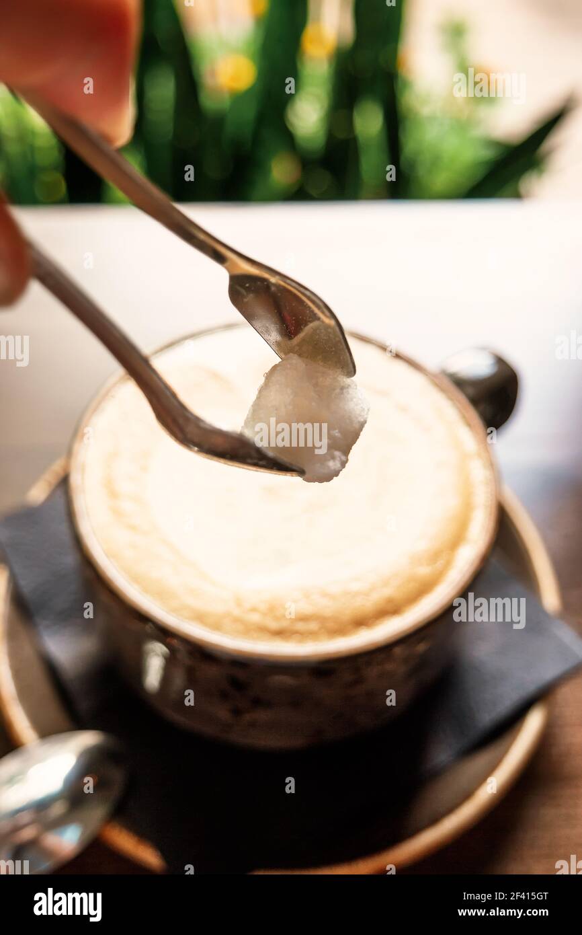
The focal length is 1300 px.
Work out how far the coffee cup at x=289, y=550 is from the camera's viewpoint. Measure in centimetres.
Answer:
28.1 centimetres
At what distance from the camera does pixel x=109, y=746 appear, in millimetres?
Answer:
284 millimetres
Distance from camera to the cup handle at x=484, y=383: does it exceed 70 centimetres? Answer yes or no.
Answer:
no
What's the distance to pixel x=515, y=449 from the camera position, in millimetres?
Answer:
352 millimetres
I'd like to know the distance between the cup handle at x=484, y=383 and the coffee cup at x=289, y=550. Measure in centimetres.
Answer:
7.0 centimetres
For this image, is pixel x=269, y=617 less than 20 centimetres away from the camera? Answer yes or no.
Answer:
no
